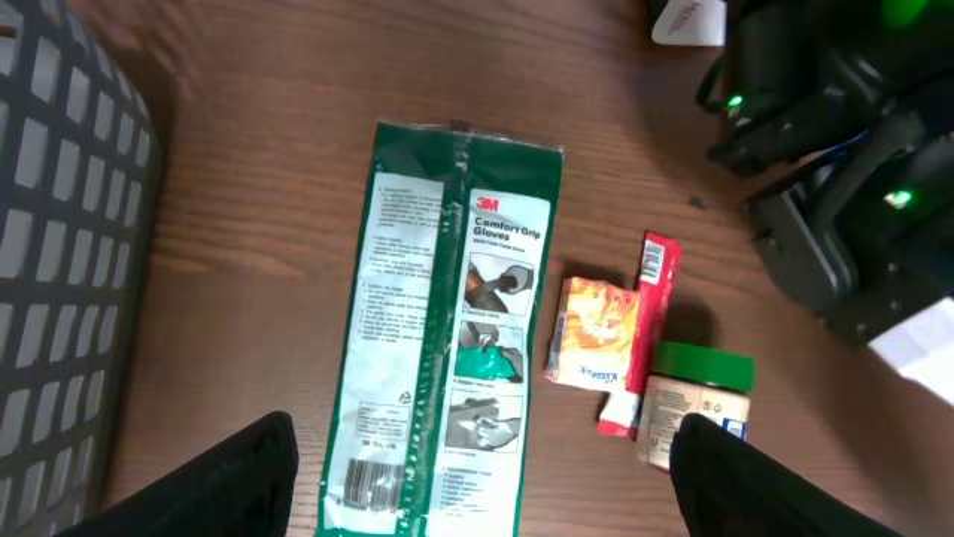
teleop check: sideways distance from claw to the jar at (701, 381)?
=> 14.2 centimeters to the right
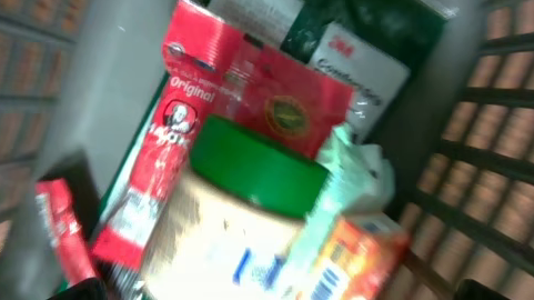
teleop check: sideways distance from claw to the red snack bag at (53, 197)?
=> 13.8 centimeters to the left
